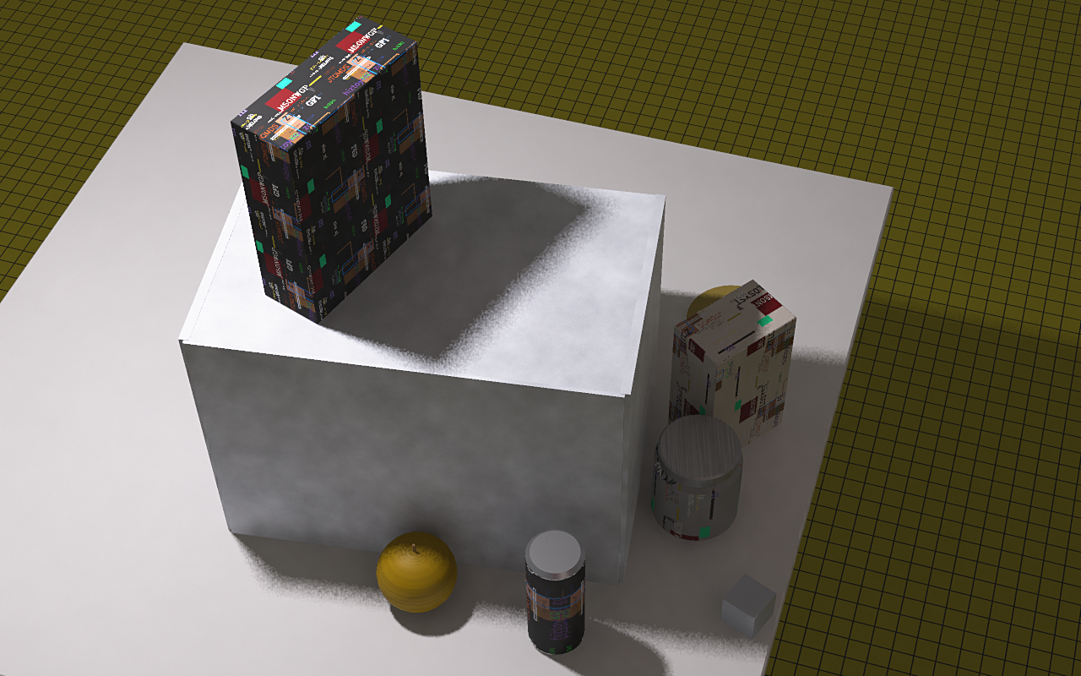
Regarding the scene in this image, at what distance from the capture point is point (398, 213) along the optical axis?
1.529 m

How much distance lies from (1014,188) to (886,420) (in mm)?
562

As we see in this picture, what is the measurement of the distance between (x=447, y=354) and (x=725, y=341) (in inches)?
11.91

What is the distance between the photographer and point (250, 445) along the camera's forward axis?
62.44 inches

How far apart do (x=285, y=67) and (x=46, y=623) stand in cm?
81.5

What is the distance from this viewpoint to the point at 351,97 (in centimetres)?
138.7

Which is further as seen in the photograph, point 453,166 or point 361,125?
point 453,166

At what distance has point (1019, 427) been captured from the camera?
2561 millimetres

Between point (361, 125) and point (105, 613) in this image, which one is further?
point (105, 613)

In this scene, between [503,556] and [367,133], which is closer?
[367,133]

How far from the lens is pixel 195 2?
3.248 metres

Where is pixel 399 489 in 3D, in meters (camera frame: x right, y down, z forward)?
(-0.130, 0.140, 1.598)

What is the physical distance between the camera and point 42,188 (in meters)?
2.926

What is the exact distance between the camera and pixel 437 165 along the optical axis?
204.2 cm

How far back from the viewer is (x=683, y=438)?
164.3cm

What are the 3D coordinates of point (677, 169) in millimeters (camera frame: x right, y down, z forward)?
(161, -197, 2031)

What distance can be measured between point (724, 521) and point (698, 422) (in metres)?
0.101

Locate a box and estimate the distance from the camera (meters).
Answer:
[734, 362], 1.635 meters
